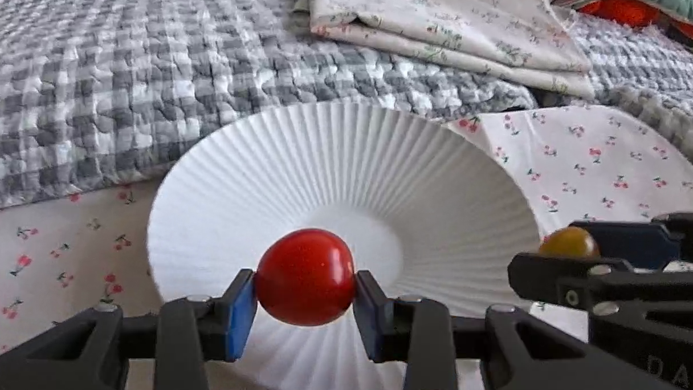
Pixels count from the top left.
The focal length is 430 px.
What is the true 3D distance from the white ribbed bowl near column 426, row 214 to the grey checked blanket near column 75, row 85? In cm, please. 27.0 cm
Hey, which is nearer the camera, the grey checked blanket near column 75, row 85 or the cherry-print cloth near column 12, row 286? the cherry-print cloth
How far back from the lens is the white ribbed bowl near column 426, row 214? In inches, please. 10.1 in
